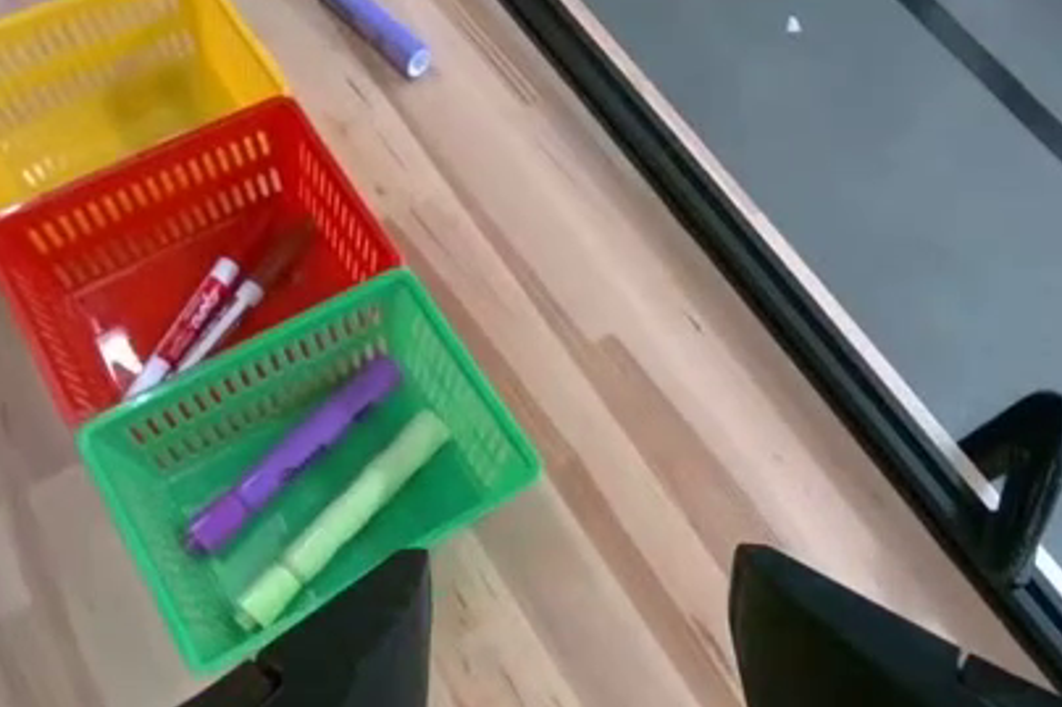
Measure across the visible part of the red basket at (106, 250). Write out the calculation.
Real span ~ 15.1 cm
Opposite edges: (21, 326), (340, 170)
Span in pixels = sqrt((340 - 21)**2 + (326 - 170)**2) = 355 px
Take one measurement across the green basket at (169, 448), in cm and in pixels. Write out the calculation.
Real span ~ 15.0 cm
Opposite edges: (135, 556), (481, 378)
Span in pixels = sqrt((481 - 135)**2 + (556 - 378)**2) = 389 px
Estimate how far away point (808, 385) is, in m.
0.42
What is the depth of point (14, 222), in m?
0.37
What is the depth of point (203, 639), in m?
0.32
